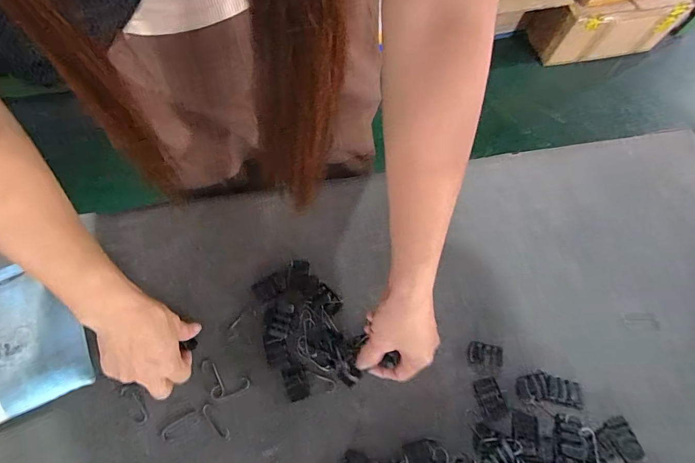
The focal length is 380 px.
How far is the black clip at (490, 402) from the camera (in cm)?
41.4
